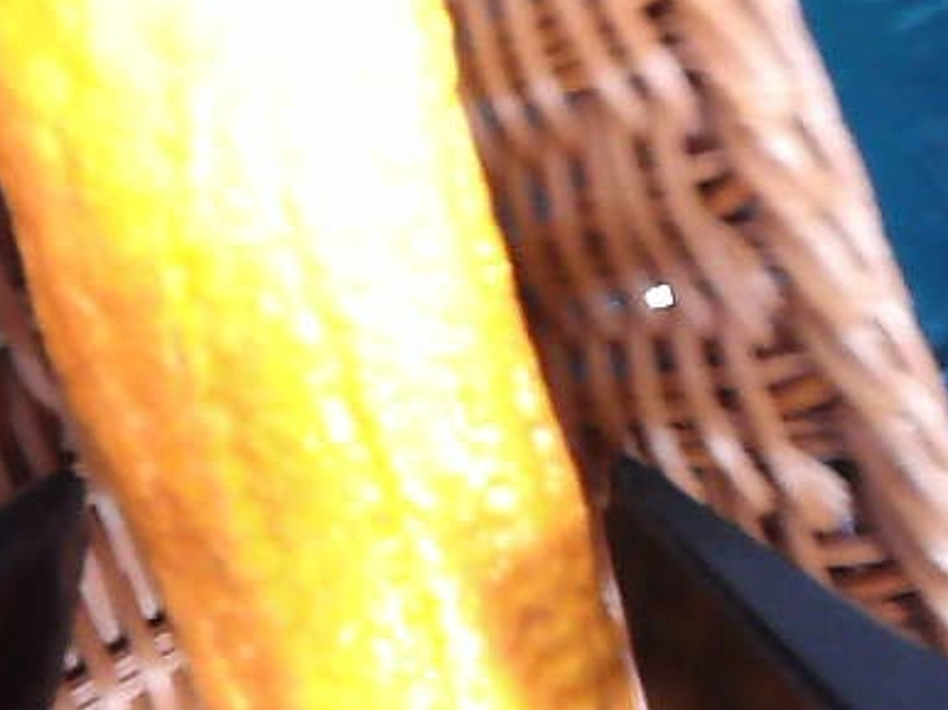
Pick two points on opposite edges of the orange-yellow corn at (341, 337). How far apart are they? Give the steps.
Real size ≈ 4.5 cm
Opposite edges: (66, 417), (515, 288)
Apparent size = √((515 − 66)² + (417 − 288)²) = 467 px
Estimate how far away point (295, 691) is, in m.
0.101
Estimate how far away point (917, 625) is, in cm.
11.7
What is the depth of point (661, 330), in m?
0.124
